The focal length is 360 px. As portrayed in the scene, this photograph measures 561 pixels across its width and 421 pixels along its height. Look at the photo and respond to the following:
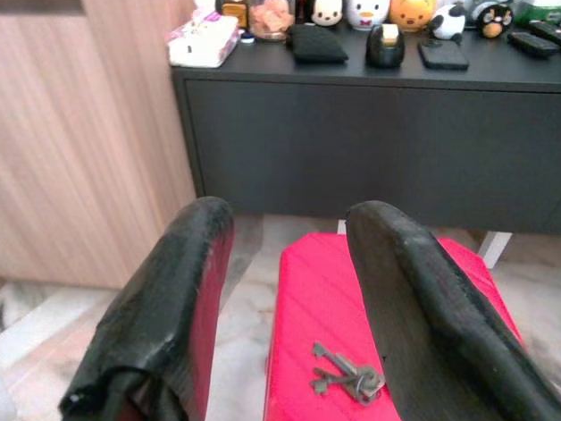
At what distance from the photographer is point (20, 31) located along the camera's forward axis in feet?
1.577

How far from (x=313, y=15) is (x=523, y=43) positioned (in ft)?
1.453

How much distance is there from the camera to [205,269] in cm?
6.7

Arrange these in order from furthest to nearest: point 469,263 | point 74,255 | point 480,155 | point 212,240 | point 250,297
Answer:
1. point 250,297
2. point 74,255
3. point 480,155
4. point 469,263
5. point 212,240

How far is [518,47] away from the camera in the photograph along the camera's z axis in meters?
0.740

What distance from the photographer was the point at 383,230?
0.079m

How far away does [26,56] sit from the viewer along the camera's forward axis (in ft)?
1.650

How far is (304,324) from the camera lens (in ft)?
1.315

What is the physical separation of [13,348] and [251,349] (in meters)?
0.558

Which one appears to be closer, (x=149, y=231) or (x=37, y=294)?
(x=149, y=231)

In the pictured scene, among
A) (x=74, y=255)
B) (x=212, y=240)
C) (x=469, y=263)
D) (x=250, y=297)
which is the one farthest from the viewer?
(x=250, y=297)

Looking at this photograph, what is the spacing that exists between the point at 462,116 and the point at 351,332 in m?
0.474

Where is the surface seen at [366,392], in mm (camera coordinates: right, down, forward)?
(79, 167, 334)

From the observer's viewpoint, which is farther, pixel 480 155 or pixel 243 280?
pixel 243 280

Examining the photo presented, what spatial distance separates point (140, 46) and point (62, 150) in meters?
0.221

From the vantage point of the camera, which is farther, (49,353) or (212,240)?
(49,353)

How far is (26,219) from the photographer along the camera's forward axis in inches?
29.45

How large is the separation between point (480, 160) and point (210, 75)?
542 millimetres

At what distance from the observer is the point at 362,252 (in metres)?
0.091

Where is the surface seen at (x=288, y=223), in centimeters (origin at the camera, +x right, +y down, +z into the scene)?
(2.6, 4.1, 115.9)

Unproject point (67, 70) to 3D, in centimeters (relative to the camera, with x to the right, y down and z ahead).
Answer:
(-30.3, -20.0, 50.9)

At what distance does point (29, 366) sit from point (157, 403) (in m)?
0.989

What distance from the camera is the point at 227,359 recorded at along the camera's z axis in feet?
2.731
